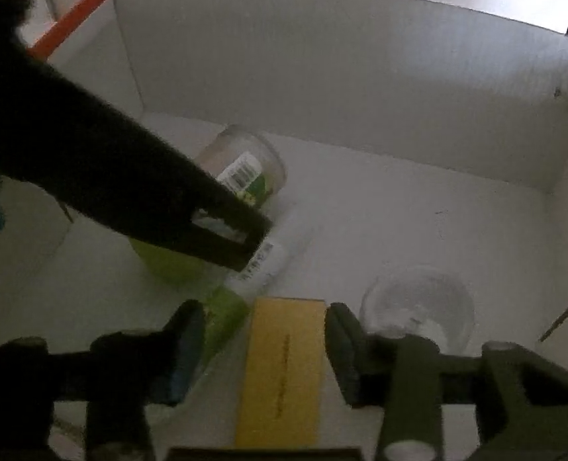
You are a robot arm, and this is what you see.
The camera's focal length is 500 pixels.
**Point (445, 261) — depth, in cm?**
about 24.4 centimeters

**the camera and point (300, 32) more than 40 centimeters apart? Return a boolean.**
false

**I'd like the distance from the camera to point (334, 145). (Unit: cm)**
about 29.2 centimeters

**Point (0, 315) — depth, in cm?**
about 21.9 centimeters

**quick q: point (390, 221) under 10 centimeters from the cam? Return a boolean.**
false

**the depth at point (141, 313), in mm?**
about 231 millimeters

